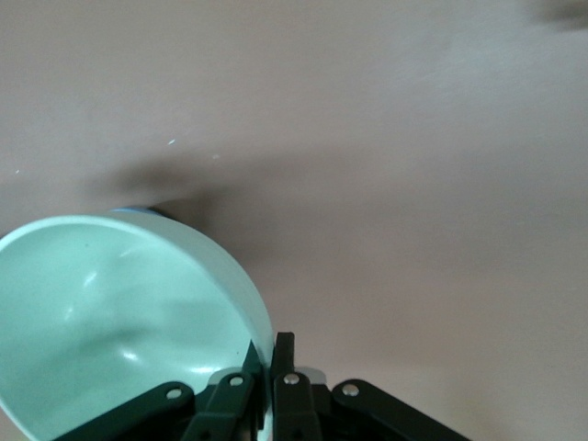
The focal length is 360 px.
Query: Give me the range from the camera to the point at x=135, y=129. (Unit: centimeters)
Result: 43.8 centimeters.
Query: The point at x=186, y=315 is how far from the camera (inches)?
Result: 7.3 inches.
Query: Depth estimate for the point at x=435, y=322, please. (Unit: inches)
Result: 17.5 inches.
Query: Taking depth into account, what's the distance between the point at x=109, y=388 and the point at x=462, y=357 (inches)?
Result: 16.6 inches.
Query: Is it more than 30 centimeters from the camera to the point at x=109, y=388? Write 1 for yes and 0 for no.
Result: 0
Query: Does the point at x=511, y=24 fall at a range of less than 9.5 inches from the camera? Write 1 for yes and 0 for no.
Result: 0
